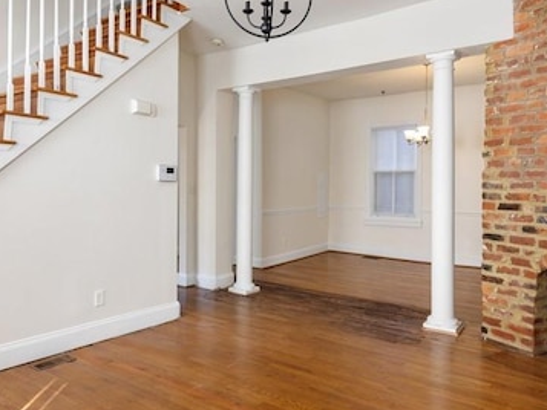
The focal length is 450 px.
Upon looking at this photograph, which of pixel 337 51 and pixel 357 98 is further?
pixel 357 98

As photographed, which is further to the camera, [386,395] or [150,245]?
[150,245]

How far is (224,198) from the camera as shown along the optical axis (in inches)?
222

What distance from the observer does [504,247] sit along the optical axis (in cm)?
370

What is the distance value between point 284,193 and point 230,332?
12.4 feet

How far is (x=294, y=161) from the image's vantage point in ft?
25.5

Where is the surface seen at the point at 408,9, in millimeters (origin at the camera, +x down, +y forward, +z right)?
(-1743, 4039, 1194)

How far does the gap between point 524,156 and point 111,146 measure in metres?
3.31

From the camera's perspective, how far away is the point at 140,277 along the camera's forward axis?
4.08 m

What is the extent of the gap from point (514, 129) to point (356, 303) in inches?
95.0

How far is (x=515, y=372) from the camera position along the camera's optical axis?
10.8 ft

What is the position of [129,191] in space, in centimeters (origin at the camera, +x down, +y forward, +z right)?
(-12, 396, -128)

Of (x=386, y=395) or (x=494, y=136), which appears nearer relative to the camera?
(x=386, y=395)

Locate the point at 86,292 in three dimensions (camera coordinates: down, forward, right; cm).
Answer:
(71, 367, -153)

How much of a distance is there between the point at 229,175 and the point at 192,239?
939mm

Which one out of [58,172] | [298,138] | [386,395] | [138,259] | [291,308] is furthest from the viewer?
[298,138]

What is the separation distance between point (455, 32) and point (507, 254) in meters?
1.87

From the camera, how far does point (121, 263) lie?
3917 millimetres

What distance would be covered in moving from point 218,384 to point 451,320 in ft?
7.32

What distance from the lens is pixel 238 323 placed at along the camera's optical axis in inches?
169

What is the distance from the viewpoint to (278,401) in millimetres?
2799

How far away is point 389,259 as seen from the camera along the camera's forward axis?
7.88m

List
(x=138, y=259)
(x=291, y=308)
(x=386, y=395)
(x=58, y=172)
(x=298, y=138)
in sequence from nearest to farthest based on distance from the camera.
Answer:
(x=386, y=395) → (x=58, y=172) → (x=138, y=259) → (x=291, y=308) → (x=298, y=138)
